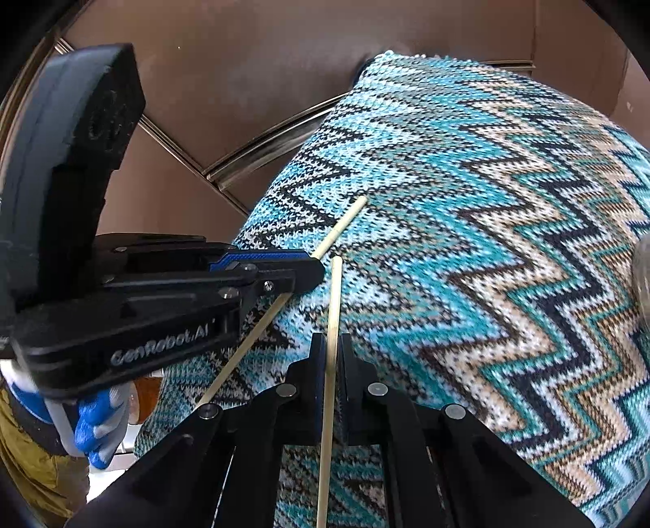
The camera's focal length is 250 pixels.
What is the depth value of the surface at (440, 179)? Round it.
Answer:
14cm
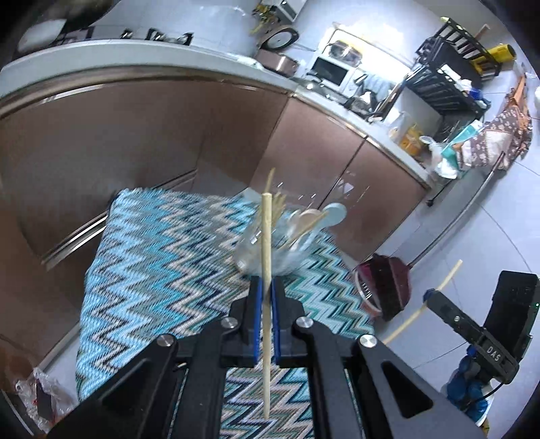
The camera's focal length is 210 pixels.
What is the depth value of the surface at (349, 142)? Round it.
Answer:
95cm
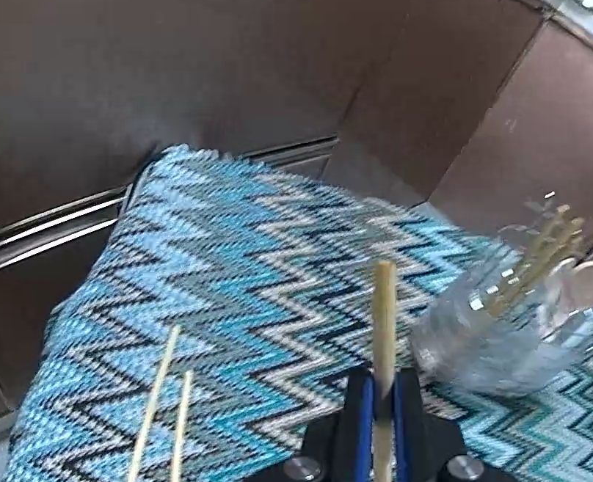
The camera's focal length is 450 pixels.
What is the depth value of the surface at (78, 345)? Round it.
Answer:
29cm
